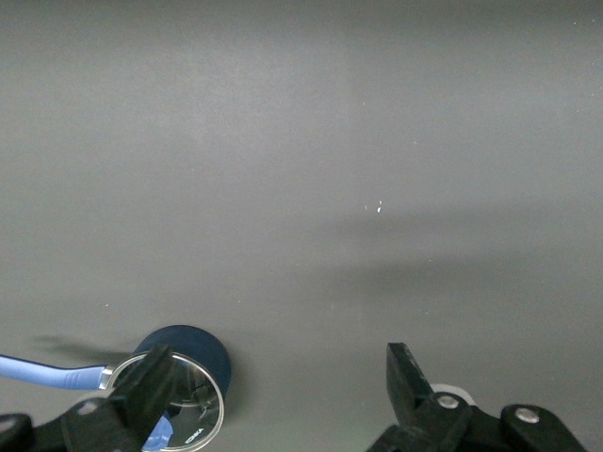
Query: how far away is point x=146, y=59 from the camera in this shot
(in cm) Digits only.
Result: 48.5
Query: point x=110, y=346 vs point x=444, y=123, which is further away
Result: point x=110, y=346
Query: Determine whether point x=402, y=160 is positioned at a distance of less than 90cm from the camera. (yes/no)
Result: Yes
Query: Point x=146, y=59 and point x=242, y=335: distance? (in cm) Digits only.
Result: 42.3
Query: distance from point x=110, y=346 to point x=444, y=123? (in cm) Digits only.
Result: 61.2
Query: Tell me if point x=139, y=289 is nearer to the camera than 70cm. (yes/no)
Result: Yes
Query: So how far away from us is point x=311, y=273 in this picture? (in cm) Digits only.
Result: 55.2
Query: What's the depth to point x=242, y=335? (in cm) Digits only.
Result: 57.9
